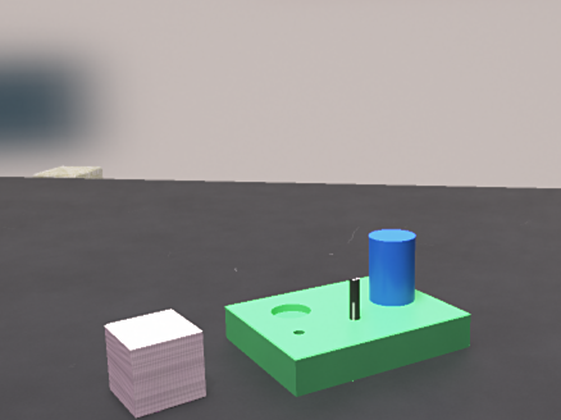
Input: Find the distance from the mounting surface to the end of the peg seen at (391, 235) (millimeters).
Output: ~33 mm
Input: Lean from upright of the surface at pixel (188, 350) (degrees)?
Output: ~0°
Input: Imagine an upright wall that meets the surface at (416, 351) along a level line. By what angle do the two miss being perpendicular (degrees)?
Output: ~90°
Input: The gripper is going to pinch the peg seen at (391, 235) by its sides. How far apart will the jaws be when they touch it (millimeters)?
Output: ~23 mm
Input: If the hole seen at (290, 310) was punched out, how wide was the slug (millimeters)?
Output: ~19 mm
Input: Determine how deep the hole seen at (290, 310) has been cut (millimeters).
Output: ~4 mm
